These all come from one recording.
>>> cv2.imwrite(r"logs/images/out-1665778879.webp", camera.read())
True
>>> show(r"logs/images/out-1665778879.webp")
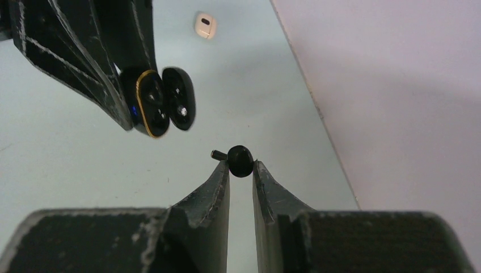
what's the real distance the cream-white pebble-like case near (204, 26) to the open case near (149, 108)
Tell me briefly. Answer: Roughly 404mm in a straight line.
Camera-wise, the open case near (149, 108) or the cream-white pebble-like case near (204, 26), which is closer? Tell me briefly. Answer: The open case is in front.
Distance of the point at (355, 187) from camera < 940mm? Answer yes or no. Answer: Yes
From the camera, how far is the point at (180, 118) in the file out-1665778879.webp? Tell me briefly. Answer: Somewhere near 187mm.
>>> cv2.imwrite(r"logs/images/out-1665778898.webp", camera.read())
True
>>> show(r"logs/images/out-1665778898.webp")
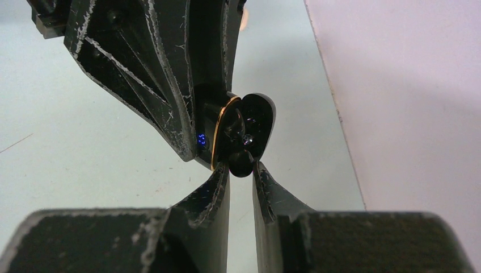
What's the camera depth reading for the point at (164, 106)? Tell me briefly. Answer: Somewhere near 124mm.
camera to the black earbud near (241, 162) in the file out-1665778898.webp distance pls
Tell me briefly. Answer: Looks like 138mm.
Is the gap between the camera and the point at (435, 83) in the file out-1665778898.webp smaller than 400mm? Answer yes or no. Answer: No
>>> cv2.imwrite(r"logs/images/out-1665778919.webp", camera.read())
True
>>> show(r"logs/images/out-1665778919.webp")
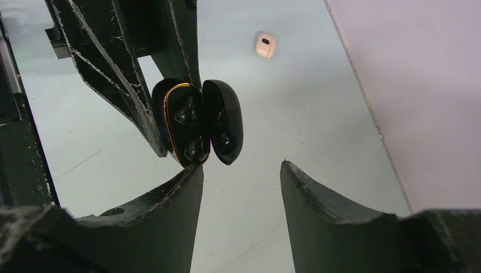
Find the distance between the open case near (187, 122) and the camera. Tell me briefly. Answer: Roughly 129mm.
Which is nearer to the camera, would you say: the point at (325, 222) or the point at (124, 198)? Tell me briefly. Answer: The point at (325, 222), it seems.
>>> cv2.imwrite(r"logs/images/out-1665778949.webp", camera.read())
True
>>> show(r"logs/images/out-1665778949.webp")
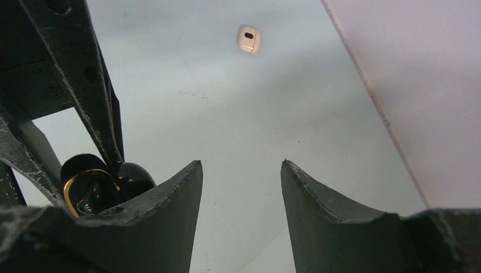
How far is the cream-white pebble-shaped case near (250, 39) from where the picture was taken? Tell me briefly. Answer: Around 496mm.
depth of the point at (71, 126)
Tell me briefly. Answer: Its depth is about 378mm.
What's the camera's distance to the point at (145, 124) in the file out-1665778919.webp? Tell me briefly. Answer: Around 137mm.
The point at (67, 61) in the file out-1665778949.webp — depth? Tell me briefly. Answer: 108mm.
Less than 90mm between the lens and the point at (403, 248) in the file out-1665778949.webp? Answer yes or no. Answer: Yes
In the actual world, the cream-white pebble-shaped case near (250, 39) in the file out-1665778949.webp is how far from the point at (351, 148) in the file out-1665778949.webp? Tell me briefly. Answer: It comes to 325mm.
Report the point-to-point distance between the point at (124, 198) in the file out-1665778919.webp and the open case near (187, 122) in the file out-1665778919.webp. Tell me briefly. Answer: I'd say 325mm.
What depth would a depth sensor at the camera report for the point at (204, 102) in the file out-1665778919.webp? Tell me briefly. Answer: Roughly 136mm from the viewpoint.
